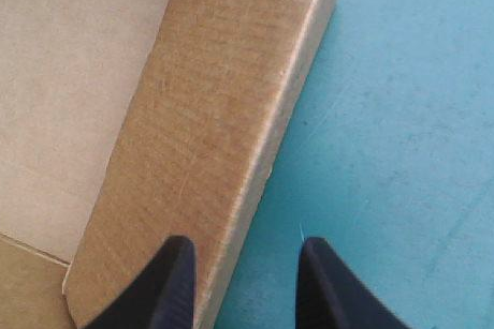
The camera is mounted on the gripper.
the flat-cut brown cardboard box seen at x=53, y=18 approach-axis distance ahead of gripper:
18 centimeters
in-hand camera vertical offset from the gripper axis to the flat-cut brown cardboard box:
3 centimeters up
the flat-cut brown cardboard box L/R of the gripper:
Left
